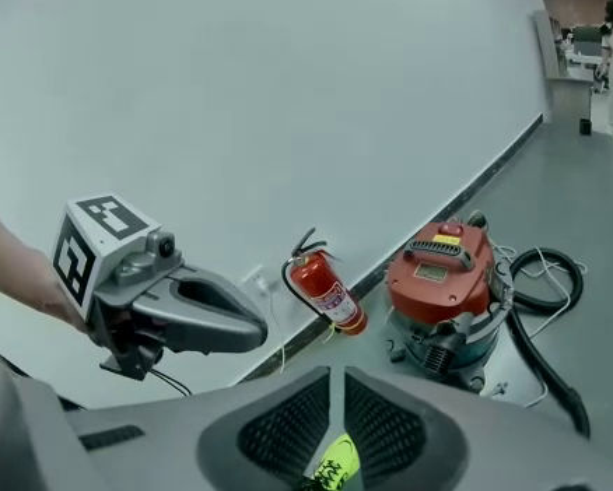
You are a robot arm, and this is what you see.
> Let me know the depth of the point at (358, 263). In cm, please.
86.8 centimeters
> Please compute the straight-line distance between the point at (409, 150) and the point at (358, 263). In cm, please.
51.6 centimeters
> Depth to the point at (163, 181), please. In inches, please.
20.6 inches
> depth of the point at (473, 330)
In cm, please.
31.6 centimeters
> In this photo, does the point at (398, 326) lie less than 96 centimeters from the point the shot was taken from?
Yes
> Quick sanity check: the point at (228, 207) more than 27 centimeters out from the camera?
Yes
